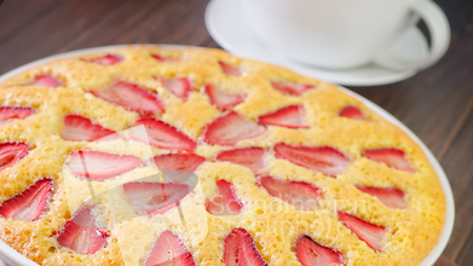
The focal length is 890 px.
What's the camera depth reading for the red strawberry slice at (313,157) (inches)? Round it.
18
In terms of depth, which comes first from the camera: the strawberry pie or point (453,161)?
strawberry pie
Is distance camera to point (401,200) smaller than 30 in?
yes
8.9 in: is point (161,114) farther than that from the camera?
yes
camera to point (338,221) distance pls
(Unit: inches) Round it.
17
